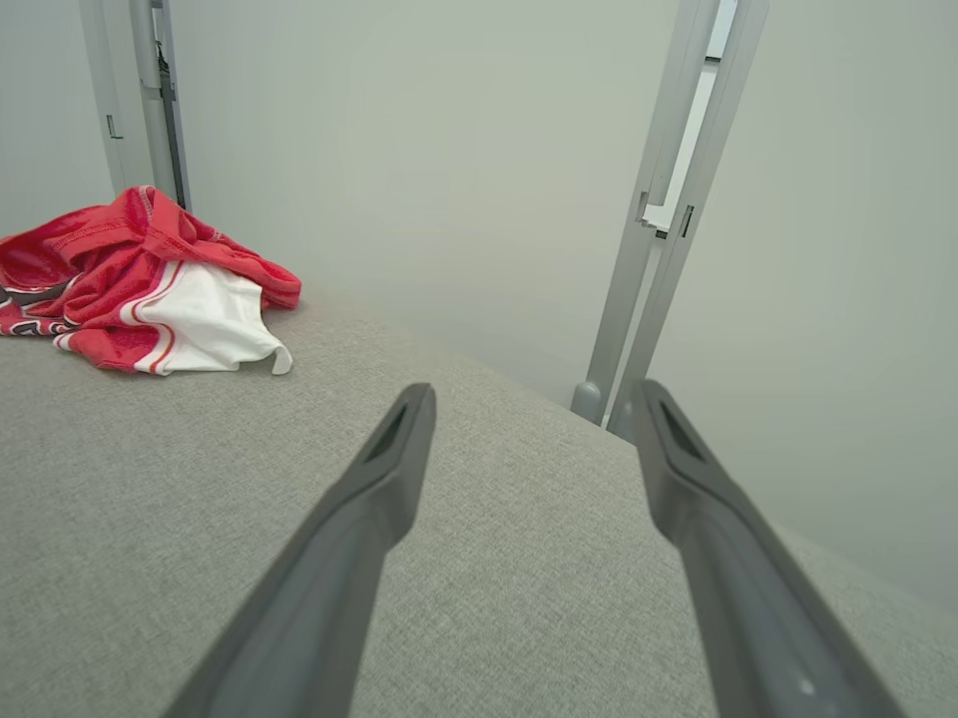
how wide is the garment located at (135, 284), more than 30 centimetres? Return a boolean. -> false
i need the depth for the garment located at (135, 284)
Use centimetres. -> 36.5 centimetres
